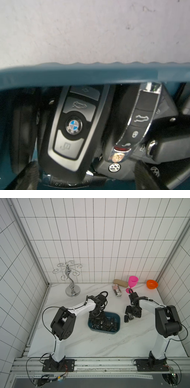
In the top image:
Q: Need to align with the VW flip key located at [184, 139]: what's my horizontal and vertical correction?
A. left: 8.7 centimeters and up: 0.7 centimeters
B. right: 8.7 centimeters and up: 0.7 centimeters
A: B
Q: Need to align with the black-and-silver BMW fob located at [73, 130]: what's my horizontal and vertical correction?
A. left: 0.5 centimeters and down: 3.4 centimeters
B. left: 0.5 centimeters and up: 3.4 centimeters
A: B
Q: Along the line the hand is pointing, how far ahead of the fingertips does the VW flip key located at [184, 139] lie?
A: 1.7 centimeters
